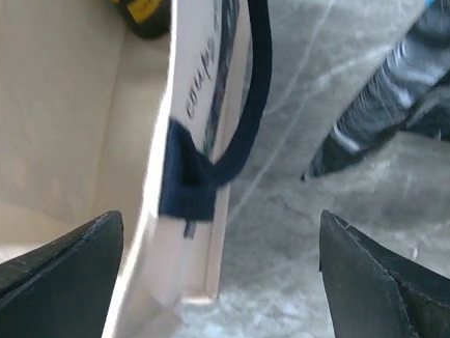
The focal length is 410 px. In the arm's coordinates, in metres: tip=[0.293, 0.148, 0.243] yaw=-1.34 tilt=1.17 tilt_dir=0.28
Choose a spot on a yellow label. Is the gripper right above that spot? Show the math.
Yellow label: at (143, 7)
Where the gripper would land: (259, 267)
Error right in the picture ≈ -0.103 m
Error up in the picture ≈ 0.239 m
Picture right, in the arm's axes = (cos(yaw), sin(yaw)) = (cos(-1.34), sin(-1.34)) = (0.229, -0.973)
Picture up, in the arm's axes = (-sin(yaw), cos(yaw)) = (0.973, 0.229)
Move = error right × picture right + error up × picture up = -0.103 × (0.229, -0.973) + 0.239 × (0.973, 0.229) = (0.209, 0.155) m
New position = tip + move = (0.293, 0.148) + (0.209, 0.155) = (0.502, 0.303) m
Length of the move = √(0.209² + 0.155²) = 0.260 m
Lined up (within 0.02 m)? 0.260 ≥ 0.02, so no
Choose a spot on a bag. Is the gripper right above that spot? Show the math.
Bag: at (41, 119)
Where the gripper would land: (259, 267)
Error right in the picture ≈ -0.166 m
Error up in the picture ≈ 0.110 m
Picture right, in the arm's axes = (cos(yaw), sin(yaw)) = (cos(-1.34), sin(-1.34)) = (0.229, -0.973)
Picture up, in the arm's axes = (-sin(yaw), cos(yaw)) = (0.973, 0.229)
Move = error right × picture right + error up × picture up = -0.166 × (0.229, -0.973) + 0.110 × (0.973, 0.229) = (0.069, 0.187) m
New position = tip + move = (0.293, 0.148) + (0.069, 0.187) = (0.362, 0.335) m
Length of the move = √(0.069² + 0.187²) = 0.199 m
Lined up (within 0.02 m)? 0.199 ≥ 0.02, so no
